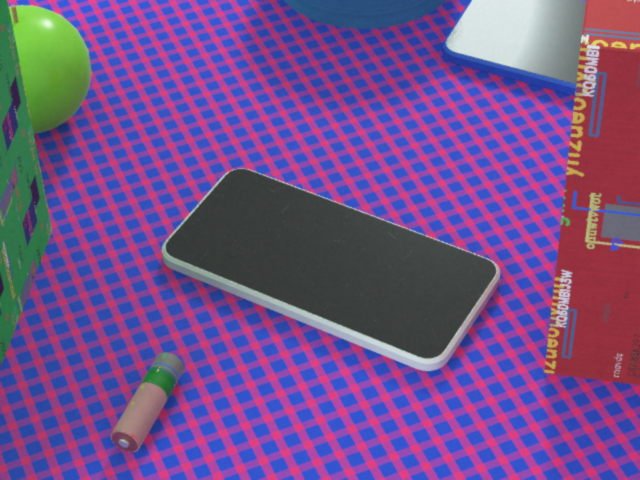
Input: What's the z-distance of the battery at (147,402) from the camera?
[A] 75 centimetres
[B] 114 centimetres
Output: [A] 75 centimetres
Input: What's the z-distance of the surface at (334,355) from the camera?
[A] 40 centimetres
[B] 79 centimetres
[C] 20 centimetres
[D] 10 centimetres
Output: [B] 79 centimetres
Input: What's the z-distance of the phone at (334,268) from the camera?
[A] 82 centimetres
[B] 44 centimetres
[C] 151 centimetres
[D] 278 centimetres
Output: [A] 82 centimetres
